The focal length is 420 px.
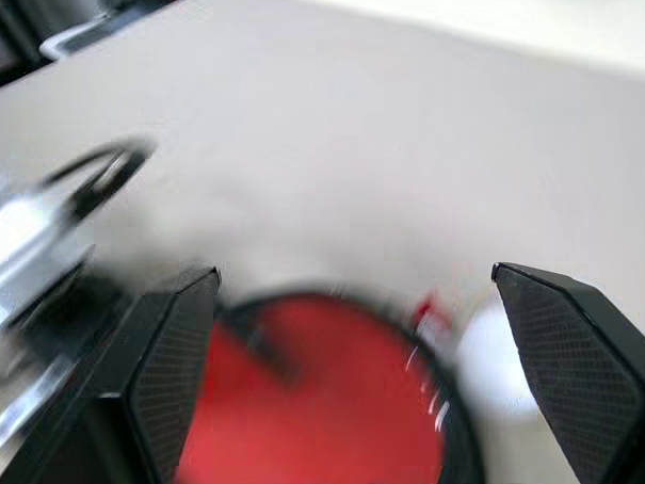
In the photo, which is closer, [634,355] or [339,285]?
[634,355]

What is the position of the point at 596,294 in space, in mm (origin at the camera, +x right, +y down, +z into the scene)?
(51, 10, 79)

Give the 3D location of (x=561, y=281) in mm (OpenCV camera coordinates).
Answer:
(48, 8, 85)

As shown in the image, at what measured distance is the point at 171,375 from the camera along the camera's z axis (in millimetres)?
72

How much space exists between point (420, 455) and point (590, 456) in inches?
5.67

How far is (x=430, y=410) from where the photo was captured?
0.695 ft

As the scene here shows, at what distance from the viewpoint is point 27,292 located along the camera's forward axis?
15.5 centimetres

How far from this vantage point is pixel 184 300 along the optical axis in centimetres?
8.1

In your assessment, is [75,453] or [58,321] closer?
[75,453]

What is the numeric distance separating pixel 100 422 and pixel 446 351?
8.90 inches

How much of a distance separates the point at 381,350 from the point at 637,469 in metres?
0.17

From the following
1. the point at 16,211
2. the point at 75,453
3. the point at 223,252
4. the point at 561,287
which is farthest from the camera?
the point at 223,252

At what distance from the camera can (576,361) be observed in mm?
74

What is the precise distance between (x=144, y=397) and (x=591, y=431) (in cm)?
7.2

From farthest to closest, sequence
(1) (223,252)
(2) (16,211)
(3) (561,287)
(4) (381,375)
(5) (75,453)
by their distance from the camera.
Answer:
(1) (223,252) > (4) (381,375) > (2) (16,211) > (3) (561,287) > (5) (75,453)

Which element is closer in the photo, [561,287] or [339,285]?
[561,287]

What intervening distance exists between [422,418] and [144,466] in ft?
0.57

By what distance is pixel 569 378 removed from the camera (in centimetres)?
7.6

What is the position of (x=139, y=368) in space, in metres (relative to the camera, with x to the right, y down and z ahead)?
(-0.027, 0.019, 0.062)

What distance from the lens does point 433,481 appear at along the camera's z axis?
19.2 cm

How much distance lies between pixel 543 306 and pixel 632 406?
0.086 feet

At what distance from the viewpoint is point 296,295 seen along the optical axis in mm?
254

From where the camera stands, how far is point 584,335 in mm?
72
